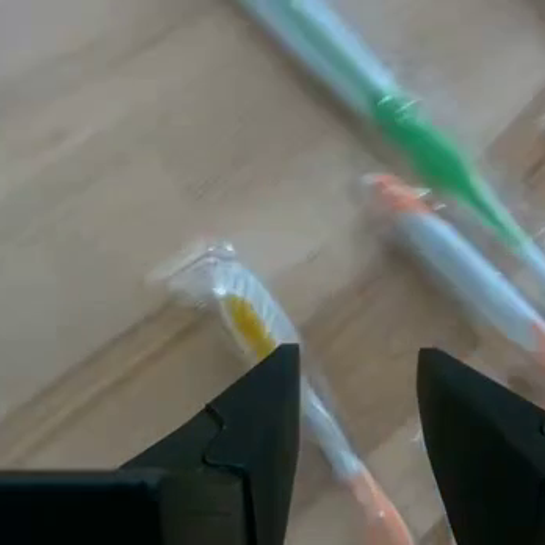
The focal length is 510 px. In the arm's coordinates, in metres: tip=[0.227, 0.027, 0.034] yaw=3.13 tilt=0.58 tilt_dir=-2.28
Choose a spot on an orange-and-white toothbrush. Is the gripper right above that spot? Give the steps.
Orange-and-white toothbrush: pixel (262, 335)
Going straight down, the gripper lands at: (308, 366)
Gap right in the image ~ -0.012 m
Gap up in the image ~ 0.008 m
Image right, in the arm's axes = (cos(yaw), sin(yaw)) = (cos(3.13), sin(3.13)) = (-1.000, 0.012)
Image up, in the arm's axes = (-sin(yaw), cos(yaw)) = (-0.012, -1.000)
Move = gap right * image right + gap up * image up = -0.012 * (-1.000, 0.012) + 0.008 * (-0.012, -1.000) = (0.012, -0.008) m
Target = tip + move = (0.227, 0.027) + (0.012, -0.008) = (0.239, 0.019) m
Length of the move = sqrt(0.012**2 + (-0.008)**2) = 0.014 m
Lined up (within 0.02 m)? 0.014 < 0.02, so yes
